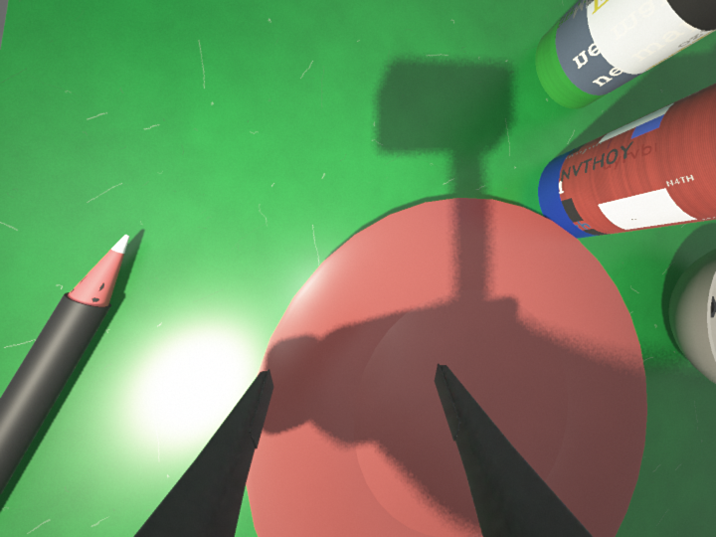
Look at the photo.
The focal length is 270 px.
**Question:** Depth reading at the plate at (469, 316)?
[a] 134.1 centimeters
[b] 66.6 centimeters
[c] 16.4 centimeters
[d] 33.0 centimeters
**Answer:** [c] 16.4 centimeters

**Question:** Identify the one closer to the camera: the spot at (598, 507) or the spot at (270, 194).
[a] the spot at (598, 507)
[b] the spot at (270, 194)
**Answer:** [b] the spot at (270, 194)

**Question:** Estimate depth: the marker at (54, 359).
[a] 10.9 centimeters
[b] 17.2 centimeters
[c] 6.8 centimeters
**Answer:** [a] 10.9 centimeters

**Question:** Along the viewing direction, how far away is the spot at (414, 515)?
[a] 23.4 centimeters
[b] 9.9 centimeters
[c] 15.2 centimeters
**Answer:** [c] 15.2 centimeters

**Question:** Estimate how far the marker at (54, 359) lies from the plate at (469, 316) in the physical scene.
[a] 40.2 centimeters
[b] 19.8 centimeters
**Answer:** [b] 19.8 centimeters

